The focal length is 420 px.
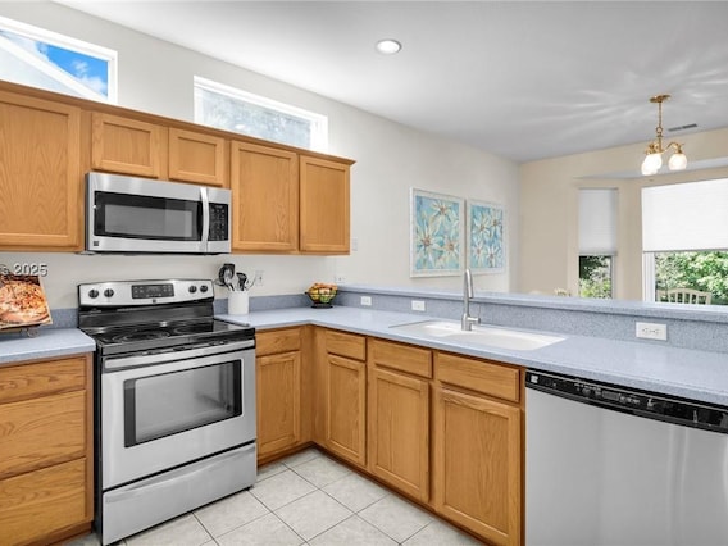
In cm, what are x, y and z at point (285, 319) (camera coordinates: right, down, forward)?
(-51, 30, 269)

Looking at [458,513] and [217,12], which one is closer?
[458,513]

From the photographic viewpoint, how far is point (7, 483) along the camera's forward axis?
1690mm

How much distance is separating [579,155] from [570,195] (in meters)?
0.53

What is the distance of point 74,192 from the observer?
2125mm

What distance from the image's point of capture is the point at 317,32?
2.64 metres

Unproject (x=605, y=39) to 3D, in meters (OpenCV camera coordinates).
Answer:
(1.58, -1.53, 2.75)

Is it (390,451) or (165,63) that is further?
(165,63)

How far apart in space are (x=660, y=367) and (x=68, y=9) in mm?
3462

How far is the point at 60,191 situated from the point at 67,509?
150cm

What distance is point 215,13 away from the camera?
2436mm

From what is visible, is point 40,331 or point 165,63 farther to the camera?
point 165,63

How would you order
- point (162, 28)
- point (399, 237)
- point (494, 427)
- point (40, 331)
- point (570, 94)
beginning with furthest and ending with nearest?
point (399, 237)
point (570, 94)
point (162, 28)
point (40, 331)
point (494, 427)

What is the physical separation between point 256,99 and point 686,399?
3.24m

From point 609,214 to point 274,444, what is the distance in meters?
5.30

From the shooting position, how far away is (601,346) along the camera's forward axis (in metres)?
1.85

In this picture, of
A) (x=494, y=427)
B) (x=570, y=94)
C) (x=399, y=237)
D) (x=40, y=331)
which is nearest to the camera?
(x=494, y=427)

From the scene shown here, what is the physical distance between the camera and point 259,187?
2.88 m

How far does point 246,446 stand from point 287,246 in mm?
1368

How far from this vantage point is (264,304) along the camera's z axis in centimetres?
321

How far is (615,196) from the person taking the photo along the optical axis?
18.5 ft

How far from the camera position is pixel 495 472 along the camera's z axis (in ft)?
5.81

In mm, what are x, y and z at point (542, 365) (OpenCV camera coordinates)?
(676, 353, 1590)
